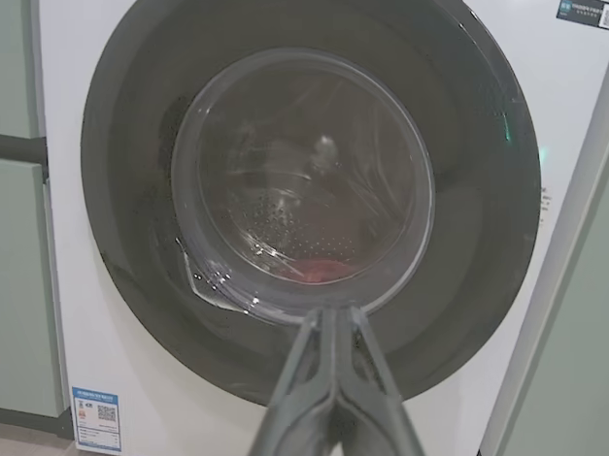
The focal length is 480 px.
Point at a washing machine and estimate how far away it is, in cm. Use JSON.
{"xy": [320, 87], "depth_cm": 52.2}
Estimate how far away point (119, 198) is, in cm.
53.9
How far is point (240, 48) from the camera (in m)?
0.488
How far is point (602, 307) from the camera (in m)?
0.603
